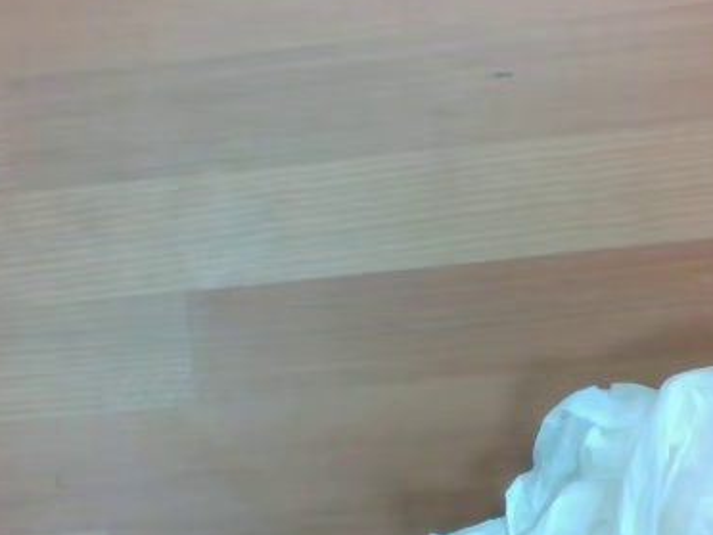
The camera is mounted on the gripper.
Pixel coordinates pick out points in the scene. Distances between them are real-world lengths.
point x=349, y=459 / point x=160, y=127 distance:
15.7 cm
estimated 3D distance, point x=487, y=181 to point x=135, y=395:
17.0 cm
point x=487, y=181 observed depth:
47.9 cm
point x=161, y=361 camera depth:
46.7 cm
point x=207, y=409 to point x=161, y=361 straight line:
2.7 cm
range to point x=160, y=127:
47.7 cm
lens-to-point x=207, y=409 distance:
46.6 cm
